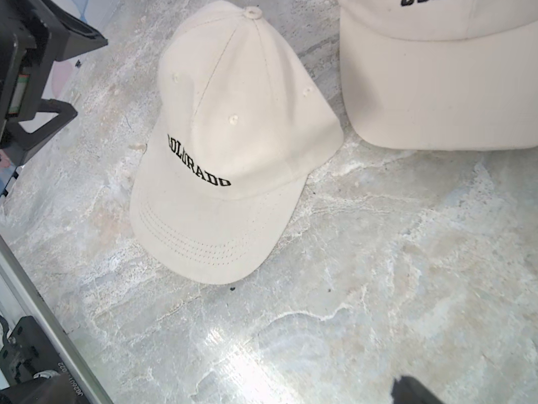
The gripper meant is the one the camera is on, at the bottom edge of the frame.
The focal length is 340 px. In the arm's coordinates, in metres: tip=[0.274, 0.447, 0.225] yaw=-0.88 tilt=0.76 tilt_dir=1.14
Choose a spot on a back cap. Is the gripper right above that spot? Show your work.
Back cap: at (456, 32)
Spot straight below the gripper: (332, 319)
Gap right in the image ≈ 0.101 m
Gap up in the image ≈ 0.193 m
Image right, in the arm's axes = (cos(yaw), sin(yaw)) = (cos(-0.88), sin(-0.88)) = (0.637, -0.771)
Image up, in the arm's axes = (-sin(yaw), cos(yaw)) = (0.771, 0.637)
Move = gap right · image right + gap up · image up = 0.101 · (0.637, -0.771) + 0.193 · (0.771, 0.637) = (0.213, 0.045) m
Goal = tip + move = (0.274, 0.447) + (0.213, 0.045) = (0.487, 0.492) m
Length of the move = √(0.213² + 0.045²) = 0.218 m
Lined up (within 0.02 m)? 0.218 ≥ 0.02, so no
